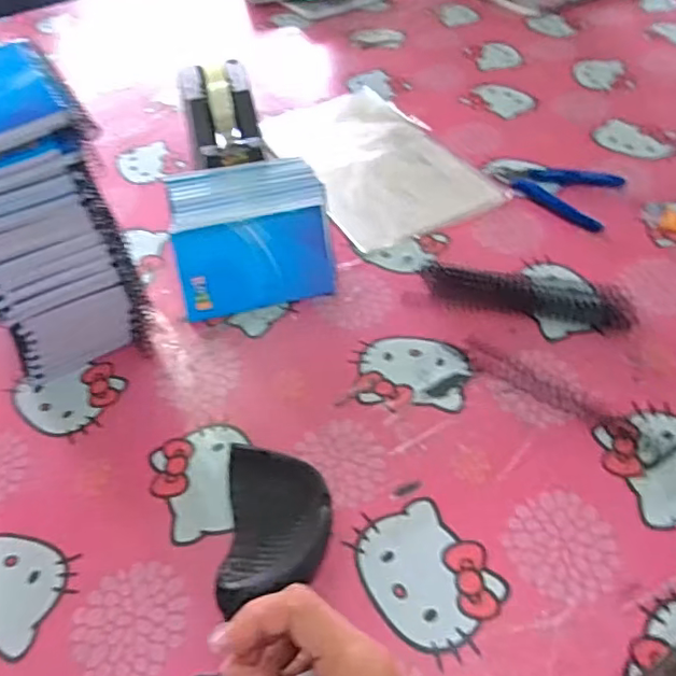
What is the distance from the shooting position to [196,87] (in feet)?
1.932

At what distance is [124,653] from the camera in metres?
0.370

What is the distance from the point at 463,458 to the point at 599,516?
86 mm

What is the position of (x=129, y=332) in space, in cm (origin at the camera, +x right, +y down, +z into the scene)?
(-17.5, -0.6, 49.9)

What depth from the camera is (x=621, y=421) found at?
46.6cm

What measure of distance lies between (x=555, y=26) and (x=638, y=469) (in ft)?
2.299

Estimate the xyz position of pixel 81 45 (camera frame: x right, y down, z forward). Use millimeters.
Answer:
(-416, -473, 893)

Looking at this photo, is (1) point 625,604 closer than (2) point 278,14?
Yes

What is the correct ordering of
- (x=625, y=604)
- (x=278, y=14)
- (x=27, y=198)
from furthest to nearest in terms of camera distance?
(x=278, y=14) → (x=625, y=604) → (x=27, y=198)

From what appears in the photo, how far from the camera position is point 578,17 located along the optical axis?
0.895m

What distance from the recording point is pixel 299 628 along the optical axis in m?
0.280

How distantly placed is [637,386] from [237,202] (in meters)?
0.342

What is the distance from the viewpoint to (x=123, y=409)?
468 millimetres

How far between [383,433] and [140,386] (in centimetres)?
19.1

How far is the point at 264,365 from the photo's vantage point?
1.629 feet

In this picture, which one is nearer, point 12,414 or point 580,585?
point 580,585

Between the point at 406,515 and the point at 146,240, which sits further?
the point at 146,240

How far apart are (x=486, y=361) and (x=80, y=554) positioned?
12.62 inches

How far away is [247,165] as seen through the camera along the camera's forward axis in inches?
21.54

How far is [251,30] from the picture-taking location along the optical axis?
3.058 feet

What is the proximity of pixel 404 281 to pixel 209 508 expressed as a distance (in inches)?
9.98

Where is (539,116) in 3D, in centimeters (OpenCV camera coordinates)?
(23.7, -26.4, 72.1)

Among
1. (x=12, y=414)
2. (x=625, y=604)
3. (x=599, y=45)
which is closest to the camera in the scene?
(x=625, y=604)
